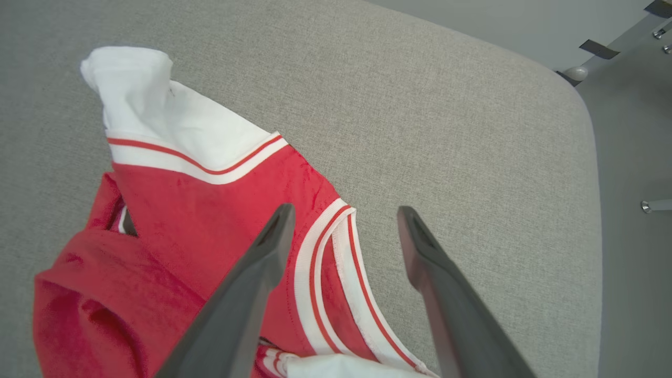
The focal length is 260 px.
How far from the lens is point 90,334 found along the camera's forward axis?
13.5 centimetres

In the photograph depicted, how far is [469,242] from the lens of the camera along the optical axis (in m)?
0.226

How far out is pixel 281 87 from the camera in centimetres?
24.1

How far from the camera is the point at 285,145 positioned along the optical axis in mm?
218

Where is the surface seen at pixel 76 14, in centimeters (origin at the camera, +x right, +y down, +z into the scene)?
(-25.5, -17.0, 23.8)

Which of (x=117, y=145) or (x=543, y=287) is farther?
(x=543, y=287)

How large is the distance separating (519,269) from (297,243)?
0.652 ft

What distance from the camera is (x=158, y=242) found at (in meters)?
0.153

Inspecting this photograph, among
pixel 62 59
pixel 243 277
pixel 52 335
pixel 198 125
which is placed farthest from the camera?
pixel 62 59

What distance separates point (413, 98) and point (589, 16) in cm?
41.9

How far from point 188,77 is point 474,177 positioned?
28.1cm

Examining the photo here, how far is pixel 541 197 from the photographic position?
25.2 cm

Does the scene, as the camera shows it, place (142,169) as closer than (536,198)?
Yes

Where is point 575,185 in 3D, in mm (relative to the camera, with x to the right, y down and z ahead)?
(254, -2, 266)

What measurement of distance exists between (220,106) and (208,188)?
0.077m

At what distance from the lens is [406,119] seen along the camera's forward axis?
25.0cm

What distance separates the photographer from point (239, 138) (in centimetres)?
21.2

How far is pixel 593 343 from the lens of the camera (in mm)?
226

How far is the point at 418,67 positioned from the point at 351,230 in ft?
0.629

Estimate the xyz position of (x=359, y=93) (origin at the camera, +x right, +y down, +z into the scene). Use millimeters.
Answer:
(24, -92, 252)

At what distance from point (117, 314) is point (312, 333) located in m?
0.113

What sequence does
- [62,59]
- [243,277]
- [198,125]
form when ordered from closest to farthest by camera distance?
1. [243,277]
2. [198,125]
3. [62,59]

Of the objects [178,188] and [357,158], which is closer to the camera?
[178,188]
